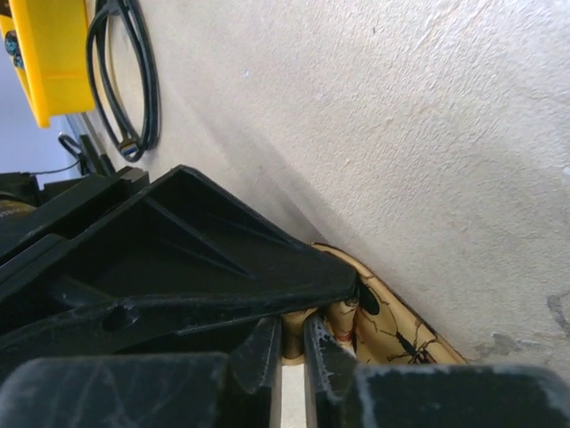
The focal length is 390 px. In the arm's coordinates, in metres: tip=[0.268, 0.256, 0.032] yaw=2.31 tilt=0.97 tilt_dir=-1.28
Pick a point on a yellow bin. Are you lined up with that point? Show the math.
Yellow bin: pixel (48, 22)
Where the gripper would land if it went straight down: (345, 291)
Offset right in the picture ≈ -0.377 m
Offset up in the picture ≈ 0.130 m
Picture right, in the arm's axes = (cos(yaw), sin(yaw)) = (cos(2.31), sin(2.31)) = (-0.674, 0.739)
Picture up, in the arm's axes = (-sin(yaw), cos(yaw)) = (-0.739, -0.674)
Move = offset right · picture right + offset up · picture up = -0.377 · (-0.674, 0.739) + 0.130 · (-0.739, -0.674) = (0.158, -0.366) m
Goal = tip + move = (0.268, 0.256) + (0.158, -0.366) = (0.426, -0.110) m
Length of the move = √(0.158² + (-0.366)²) = 0.399 m
Lined up (within 0.02 m)? 0.399 ≥ 0.02, so no
